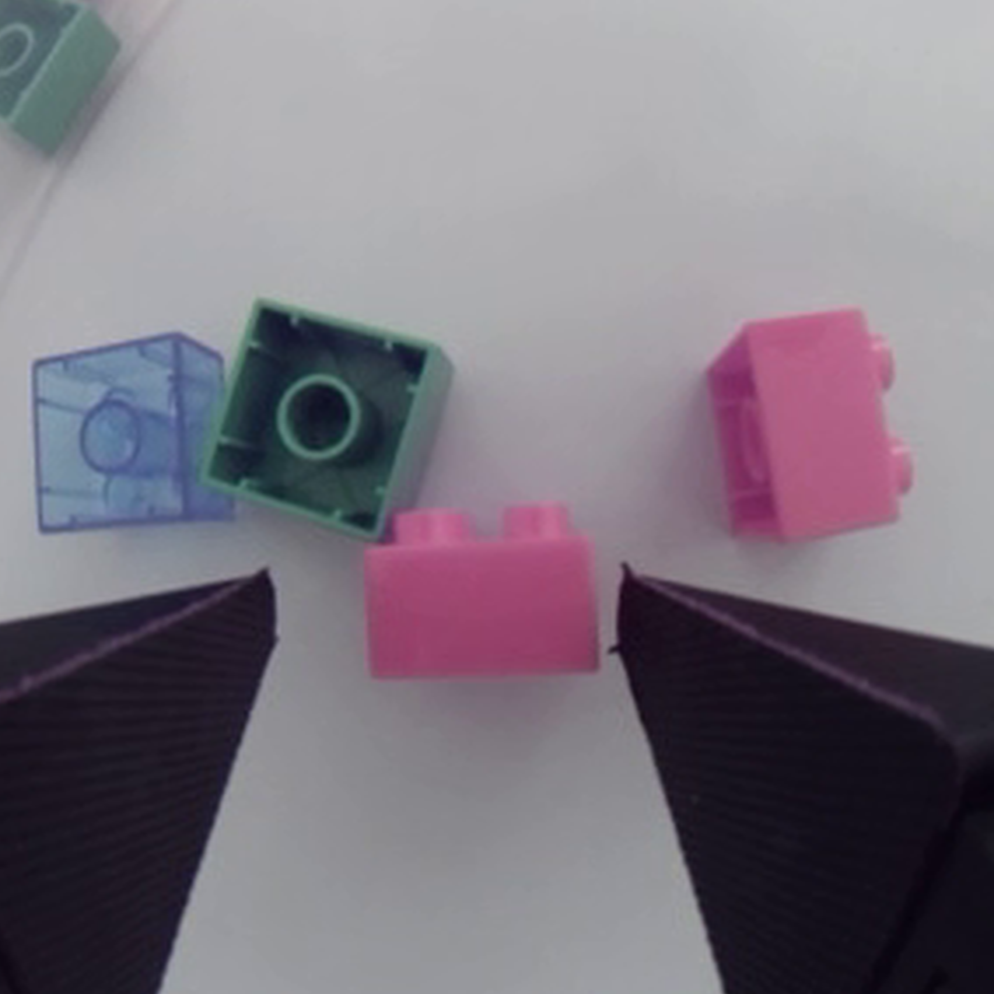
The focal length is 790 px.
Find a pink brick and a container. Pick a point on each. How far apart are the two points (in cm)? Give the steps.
Pink brick: pixel (495, 565), depth: about 10.5 cm
Container: pixel (15, 264), depth: about 16.0 cm
Gap in the image plane: about 11.6 cm
Depth gap = 16.0 - 10.5 = 5.5 cm
Distance = sqrt(gap in the image plane^2 + depth gap^2) = sqrt(11.6^2 + 5.5^2) = 12.8 cm
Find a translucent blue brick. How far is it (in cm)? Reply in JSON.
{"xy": [131, 435], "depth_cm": 12.6}
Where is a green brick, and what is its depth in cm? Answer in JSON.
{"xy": [327, 421], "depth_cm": 12.9}
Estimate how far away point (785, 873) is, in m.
0.06
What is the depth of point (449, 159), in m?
0.15
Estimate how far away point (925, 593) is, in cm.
12.2
